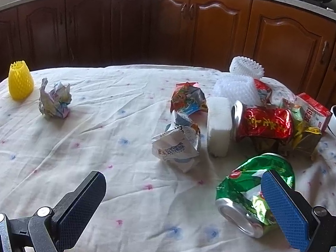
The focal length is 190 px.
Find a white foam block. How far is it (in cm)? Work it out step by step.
Pixel: (219, 127)
Edge pixels: (206, 126), (232, 126)
Size in pixels = 232 - 206 = 26 px
True size ≈ 3.1 cm
Depth = focal length · true size / size in pixels = 190 · 3.1 / 26 = 22.7 cm
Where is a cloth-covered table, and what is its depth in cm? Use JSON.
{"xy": [68, 161], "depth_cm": 20.8}
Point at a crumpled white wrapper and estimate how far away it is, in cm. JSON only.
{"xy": [177, 144], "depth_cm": 20.0}
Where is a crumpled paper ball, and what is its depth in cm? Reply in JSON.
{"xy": [54, 101], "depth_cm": 25.9}
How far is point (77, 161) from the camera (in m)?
0.210
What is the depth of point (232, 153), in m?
0.250
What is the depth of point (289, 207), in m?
0.072
